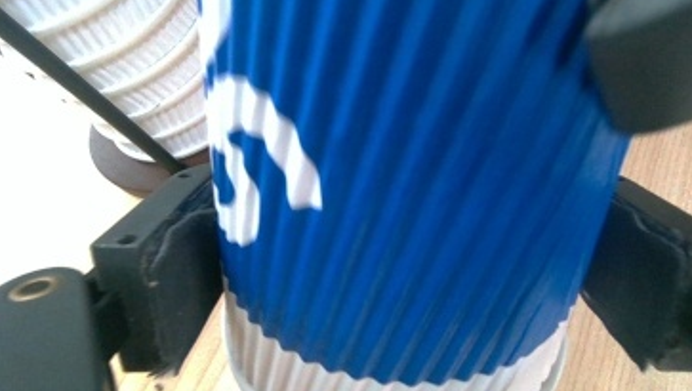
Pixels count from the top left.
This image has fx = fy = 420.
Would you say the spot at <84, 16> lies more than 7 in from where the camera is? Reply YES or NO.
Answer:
NO.
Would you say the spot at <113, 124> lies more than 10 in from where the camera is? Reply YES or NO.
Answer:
NO.
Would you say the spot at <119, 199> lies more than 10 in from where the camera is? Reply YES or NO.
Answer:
NO.
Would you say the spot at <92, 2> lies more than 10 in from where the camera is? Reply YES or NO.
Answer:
NO.
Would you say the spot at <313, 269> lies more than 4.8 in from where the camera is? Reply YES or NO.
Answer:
NO.
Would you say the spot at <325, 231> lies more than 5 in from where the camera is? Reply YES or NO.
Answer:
NO.
